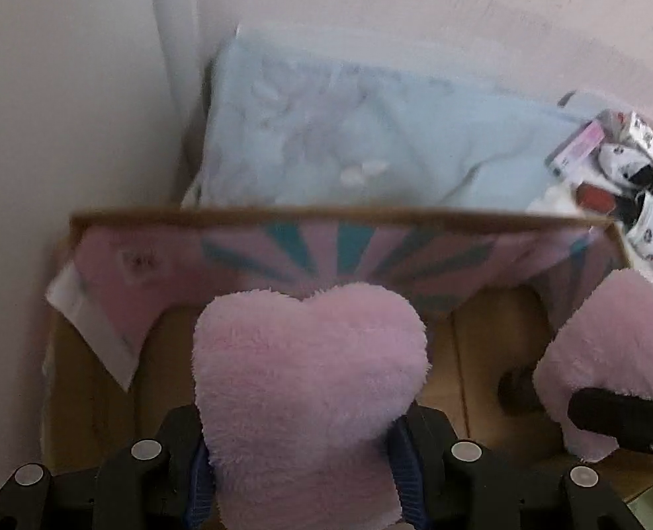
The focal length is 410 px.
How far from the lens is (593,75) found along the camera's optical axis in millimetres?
358

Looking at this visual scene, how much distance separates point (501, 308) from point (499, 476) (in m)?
0.271

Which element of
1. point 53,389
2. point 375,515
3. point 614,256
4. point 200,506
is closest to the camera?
point 200,506

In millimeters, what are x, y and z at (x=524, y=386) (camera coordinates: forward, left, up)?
(256, -143, -84)

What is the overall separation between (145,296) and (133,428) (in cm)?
9.1

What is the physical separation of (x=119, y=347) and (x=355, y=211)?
16.5cm

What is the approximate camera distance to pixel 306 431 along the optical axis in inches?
3.41

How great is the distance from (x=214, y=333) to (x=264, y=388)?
1.7 centimetres

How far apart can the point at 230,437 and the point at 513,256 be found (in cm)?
21.3

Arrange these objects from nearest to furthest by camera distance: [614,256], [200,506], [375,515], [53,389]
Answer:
1. [200,506]
2. [375,515]
3. [53,389]
4. [614,256]

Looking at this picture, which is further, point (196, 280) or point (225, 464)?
point (196, 280)

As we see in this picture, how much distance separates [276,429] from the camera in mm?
84

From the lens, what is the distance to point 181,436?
83 millimetres

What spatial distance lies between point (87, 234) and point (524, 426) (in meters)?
0.329

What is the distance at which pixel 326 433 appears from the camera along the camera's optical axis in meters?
0.089

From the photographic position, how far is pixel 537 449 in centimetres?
26.5

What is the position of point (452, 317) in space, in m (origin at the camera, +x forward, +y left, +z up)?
(0.306, -0.100, -0.040)

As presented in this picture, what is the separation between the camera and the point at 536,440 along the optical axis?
0.268 metres

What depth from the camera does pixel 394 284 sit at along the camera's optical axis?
25.8 centimetres

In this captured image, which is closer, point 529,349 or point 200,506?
point 200,506

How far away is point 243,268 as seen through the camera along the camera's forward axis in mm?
236

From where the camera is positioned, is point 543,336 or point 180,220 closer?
point 180,220

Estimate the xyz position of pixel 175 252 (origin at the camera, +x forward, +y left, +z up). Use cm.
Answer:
(21.5, 8.4, 0.8)
